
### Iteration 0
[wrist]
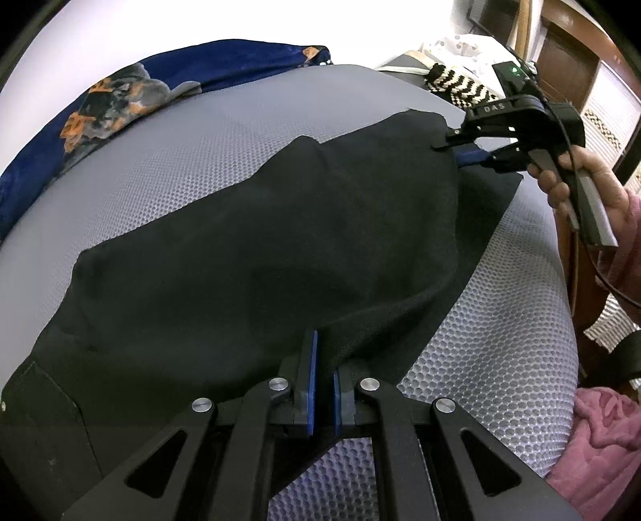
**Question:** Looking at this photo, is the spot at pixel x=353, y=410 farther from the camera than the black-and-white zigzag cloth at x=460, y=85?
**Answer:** No.


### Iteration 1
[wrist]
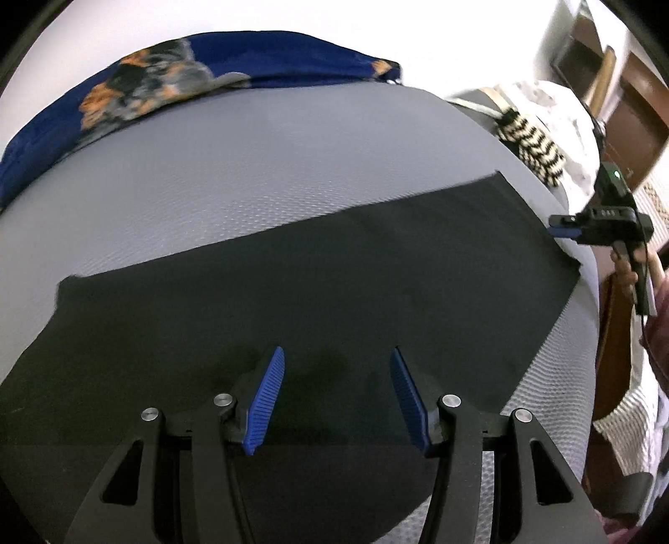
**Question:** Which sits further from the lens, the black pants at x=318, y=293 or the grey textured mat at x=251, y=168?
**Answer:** grey textured mat

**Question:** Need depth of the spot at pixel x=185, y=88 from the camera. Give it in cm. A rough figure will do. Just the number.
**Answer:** 26

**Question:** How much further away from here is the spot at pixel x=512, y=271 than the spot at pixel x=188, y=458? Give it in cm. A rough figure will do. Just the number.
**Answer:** 12


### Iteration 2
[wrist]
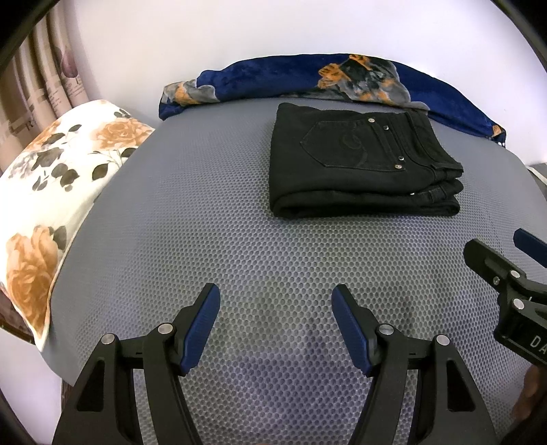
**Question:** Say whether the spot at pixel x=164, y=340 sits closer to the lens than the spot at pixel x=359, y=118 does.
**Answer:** Yes.

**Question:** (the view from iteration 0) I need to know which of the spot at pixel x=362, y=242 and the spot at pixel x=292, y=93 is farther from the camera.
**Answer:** spot at pixel x=292, y=93

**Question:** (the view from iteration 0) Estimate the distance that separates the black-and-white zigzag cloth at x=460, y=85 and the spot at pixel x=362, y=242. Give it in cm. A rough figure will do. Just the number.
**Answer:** 83

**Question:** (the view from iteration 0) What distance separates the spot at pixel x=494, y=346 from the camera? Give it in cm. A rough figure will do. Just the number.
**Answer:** 15

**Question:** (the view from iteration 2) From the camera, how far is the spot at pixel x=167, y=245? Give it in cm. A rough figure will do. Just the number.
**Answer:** 22

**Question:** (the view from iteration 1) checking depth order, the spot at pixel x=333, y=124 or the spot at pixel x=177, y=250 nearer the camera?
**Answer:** spot at pixel x=177, y=250

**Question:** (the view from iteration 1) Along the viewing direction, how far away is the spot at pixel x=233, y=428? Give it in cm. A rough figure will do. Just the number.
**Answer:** 6

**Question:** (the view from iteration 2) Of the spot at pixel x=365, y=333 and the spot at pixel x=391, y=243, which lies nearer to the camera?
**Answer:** spot at pixel x=365, y=333

